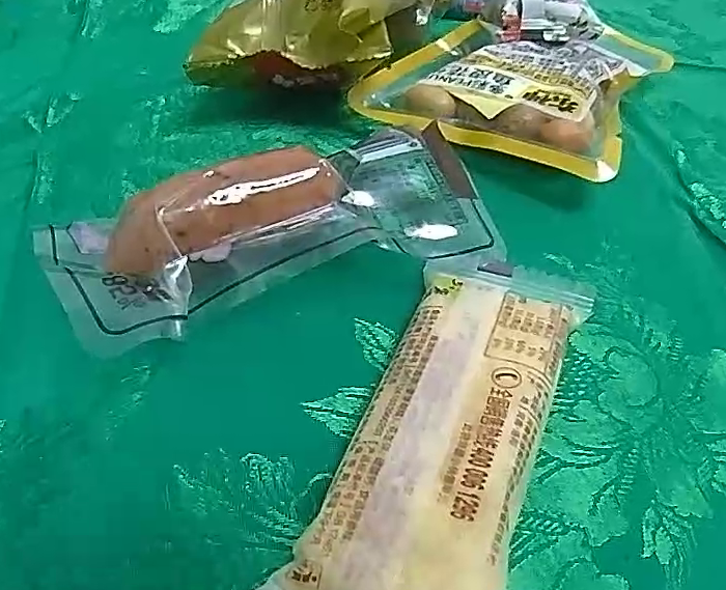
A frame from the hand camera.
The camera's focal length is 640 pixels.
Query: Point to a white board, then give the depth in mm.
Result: I don't see the white board anywhere in the frame.
Query: Is the camera more than 90 millimeters away from the yellow-edged pouch located at (526, 103)?
Result: yes
Query: How far does the camera sit from the gold bag located at (328, 18)? Measure in mm.
Result: That's 208 millimeters.
Query: The pale yellow snack bar located at (431, 487) is how far from the camera? Measure in mm.
Result: Around 112 millimeters.
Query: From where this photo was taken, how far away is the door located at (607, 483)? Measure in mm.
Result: This photo doesn't show any door.
